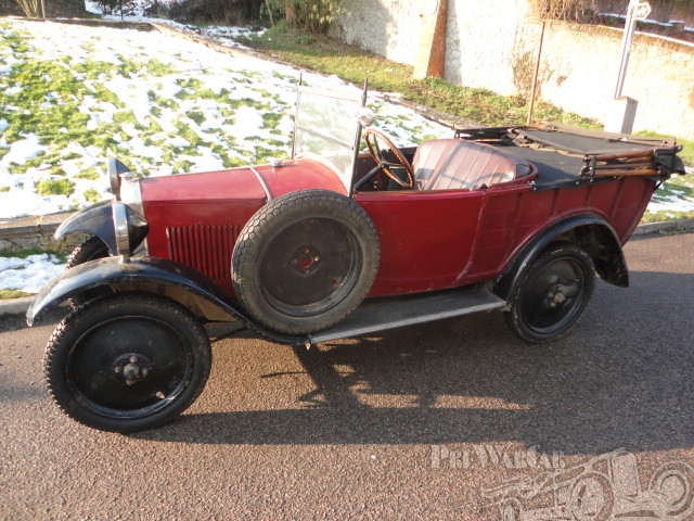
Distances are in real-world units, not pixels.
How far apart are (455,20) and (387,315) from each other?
37.6ft

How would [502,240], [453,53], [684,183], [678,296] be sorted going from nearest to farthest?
1. [502,240]
2. [678,296]
3. [684,183]
4. [453,53]

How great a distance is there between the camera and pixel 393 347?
3.73 meters

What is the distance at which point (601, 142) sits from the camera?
4.32 m

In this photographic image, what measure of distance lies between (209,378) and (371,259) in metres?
1.27

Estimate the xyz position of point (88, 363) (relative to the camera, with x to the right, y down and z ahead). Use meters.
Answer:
(-1.32, 0.52, 2.73)

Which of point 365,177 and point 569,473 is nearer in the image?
point 569,473

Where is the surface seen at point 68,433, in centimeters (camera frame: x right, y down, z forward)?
(-147, 91, 281)

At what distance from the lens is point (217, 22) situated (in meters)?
19.1

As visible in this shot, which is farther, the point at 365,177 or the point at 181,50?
the point at 181,50

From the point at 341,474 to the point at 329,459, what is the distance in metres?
0.12

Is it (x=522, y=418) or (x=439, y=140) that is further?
(x=439, y=140)

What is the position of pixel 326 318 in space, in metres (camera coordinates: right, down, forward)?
(-0.11, 0.33, 3.05)

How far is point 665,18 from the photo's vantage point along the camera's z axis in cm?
1447

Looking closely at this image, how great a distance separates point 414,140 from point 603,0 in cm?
759

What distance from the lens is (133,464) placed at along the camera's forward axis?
8.56ft

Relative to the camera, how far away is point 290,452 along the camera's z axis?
2.72 m

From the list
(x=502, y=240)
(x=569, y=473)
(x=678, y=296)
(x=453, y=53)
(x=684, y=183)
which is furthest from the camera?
(x=453, y=53)

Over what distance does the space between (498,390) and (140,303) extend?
215 centimetres

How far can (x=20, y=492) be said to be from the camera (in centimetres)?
242

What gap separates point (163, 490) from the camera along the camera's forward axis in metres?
2.46

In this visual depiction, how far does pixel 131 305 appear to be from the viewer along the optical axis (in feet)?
8.80

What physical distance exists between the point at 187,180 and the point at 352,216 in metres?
1.09
